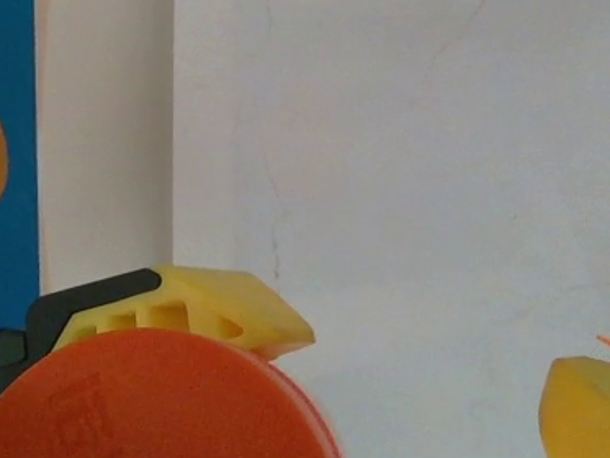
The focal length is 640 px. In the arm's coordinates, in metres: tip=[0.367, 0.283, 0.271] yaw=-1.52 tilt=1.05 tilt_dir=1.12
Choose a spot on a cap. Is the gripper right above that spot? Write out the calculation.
Cap: pixel (139, 442)
Going straight down, the gripper lands at: (259, 385)
Error right in the image ~ 0.006 m, ignoring height (the point only appears left of the landing spot because of the viewpoint)
Error up in the image ~ -0.001 m
Image right, in the arm's axes = (cos(yaw), sin(yaw)) = (cos(-1.52), sin(-1.52)) = (0.051, -0.999)
Image up, in the arm's axes = (-sin(yaw), cos(yaw)) = (0.999, 0.051)
Move = error right * image right + error up * image up = 0.006 * (0.051, -0.999) + (-0.001) * (0.999, 0.051) = (-0.001, -0.006) m
Goal = tip + move = (0.367, 0.283) + (-0.001, -0.006) = (0.366, 0.277) m
Distance to move = sqrt((-0.001)**2 + (-0.006)**2) = 0.006 m
Lined up (within 0.02 m)? 0.006 < 0.02, so yes
